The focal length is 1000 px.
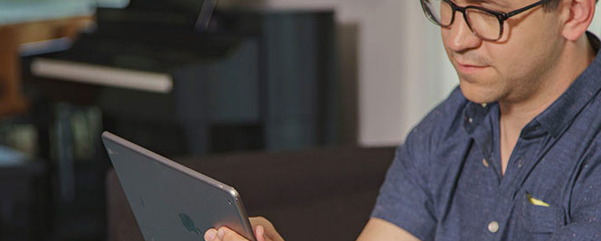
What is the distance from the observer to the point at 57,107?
4806 mm

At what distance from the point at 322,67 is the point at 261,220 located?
2.05 metres

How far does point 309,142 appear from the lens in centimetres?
335

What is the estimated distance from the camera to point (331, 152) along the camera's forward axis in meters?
2.21

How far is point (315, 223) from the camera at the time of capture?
6.32 feet

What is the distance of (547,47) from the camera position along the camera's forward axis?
1.25 metres

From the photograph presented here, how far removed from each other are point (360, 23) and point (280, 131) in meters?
0.50

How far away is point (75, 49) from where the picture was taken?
3482mm

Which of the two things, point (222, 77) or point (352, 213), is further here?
point (222, 77)

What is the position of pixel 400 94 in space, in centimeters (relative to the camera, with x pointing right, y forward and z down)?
(33, 333, -9)

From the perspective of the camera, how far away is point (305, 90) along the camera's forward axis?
334cm

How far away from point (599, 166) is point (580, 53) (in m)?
0.17

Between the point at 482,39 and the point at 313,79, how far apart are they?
2.12m

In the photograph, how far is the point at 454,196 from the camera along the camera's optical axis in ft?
4.80

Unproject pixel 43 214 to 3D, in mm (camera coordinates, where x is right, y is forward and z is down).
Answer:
(-884, 3422, 322)

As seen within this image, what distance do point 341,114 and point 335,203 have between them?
163 cm

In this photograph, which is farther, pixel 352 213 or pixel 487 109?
pixel 352 213

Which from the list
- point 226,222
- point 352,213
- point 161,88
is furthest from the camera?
point 161,88

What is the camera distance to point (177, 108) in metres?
3.04

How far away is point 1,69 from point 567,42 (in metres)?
3.93

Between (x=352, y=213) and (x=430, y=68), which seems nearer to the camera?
(x=352, y=213)

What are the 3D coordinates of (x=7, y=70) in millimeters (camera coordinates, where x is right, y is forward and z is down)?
(-1404, 4777, -239)

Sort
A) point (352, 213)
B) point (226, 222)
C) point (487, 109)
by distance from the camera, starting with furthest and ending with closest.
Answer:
1. point (352, 213)
2. point (487, 109)
3. point (226, 222)
